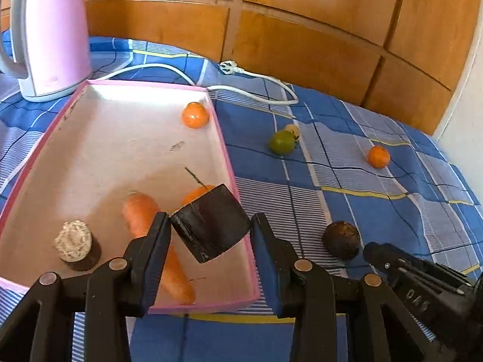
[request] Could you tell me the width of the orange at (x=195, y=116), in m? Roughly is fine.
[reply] 0.03 meters
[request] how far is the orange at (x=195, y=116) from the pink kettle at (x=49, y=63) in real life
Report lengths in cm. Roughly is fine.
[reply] 24 centimeters
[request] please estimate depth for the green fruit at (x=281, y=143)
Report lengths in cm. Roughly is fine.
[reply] 29 centimeters
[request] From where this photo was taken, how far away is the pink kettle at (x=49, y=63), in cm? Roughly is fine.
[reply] 29 centimeters
